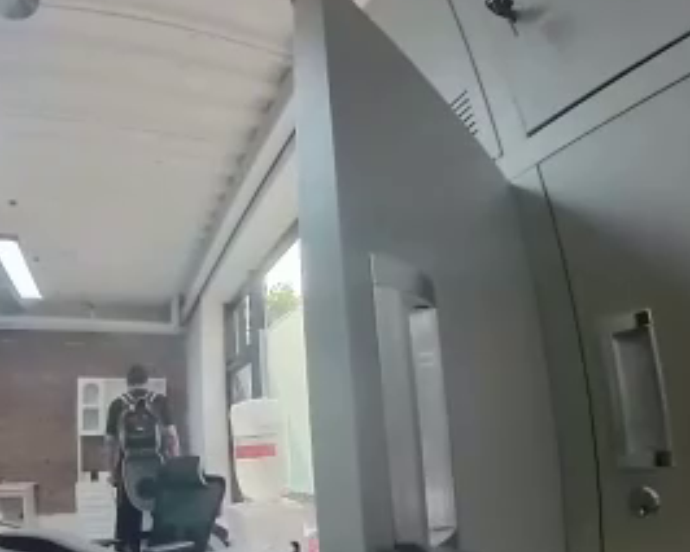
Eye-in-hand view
Distance of the point at x=120, y=115 from the lens (m)? Just the number. 2.04
Say the depth of the point at x=107, y=213. Report lengths in m. Just the number. 2.81
Tell me how far into the scene the point at x=172, y=322 sits, measured from the camera. Report lengths in m. Just the number. 4.19
Depth estimate for the point at x=667, y=257, please. Report lengths in m. Just the number. 0.21
